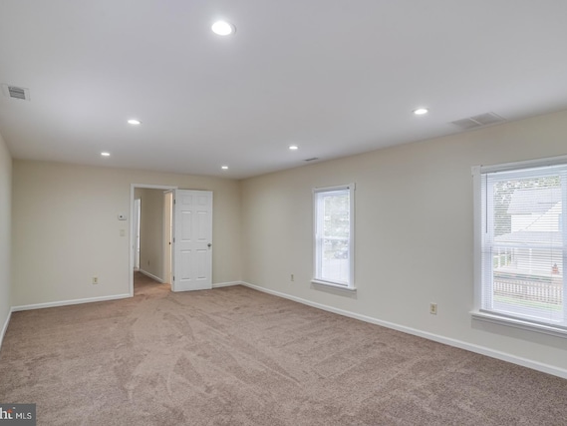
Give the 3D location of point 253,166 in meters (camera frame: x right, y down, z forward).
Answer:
(-0.51, -0.81, 5.73)

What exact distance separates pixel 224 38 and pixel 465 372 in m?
3.33

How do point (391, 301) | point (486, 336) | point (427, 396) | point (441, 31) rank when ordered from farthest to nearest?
point (391, 301)
point (486, 336)
point (427, 396)
point (441, 31)

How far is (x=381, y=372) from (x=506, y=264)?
167 cm

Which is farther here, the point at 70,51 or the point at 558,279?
the point at 558,279

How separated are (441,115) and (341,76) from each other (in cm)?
132

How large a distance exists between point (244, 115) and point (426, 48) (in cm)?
169

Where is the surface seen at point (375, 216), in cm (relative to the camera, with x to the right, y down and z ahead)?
(126, 5, 453)

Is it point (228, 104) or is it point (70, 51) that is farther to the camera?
point (228, 104)

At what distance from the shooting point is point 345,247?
500cm

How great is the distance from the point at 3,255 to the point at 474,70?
521cm

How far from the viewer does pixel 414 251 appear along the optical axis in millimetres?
4062

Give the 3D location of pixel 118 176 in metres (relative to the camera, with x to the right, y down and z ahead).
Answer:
(-3.00, -0.67, 6.04)

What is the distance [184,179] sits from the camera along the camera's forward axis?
678 centimetres

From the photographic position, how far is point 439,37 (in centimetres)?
181

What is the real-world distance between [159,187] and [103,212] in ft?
3.58

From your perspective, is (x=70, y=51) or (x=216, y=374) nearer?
(x=70, y=51)

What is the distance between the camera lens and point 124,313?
197 inches

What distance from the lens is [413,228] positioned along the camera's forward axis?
4081mm

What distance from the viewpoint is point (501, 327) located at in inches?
129

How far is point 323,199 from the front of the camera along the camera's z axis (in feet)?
17.8

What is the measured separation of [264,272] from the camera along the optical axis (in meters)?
6.65

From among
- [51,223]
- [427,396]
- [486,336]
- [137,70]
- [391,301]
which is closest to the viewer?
[137,70]
